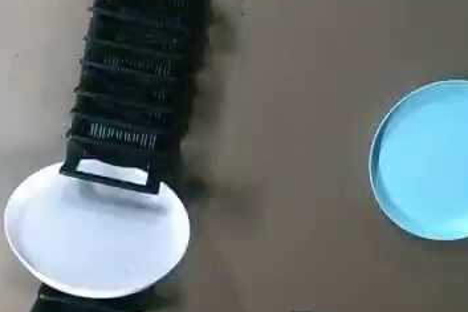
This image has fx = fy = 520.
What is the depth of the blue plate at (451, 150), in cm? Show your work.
Physical span ~ 18.5 cm
Edge pixels: (450, 80), (450, 239)
Span in pixels = 239 - 80 = 159 px
Distance from the camera = focal length * physical span / span in pixels = 520 * 18.5 / 159 = 60.5 cm
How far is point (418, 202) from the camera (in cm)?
59.9
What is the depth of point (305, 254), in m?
0.615
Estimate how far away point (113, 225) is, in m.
0.546
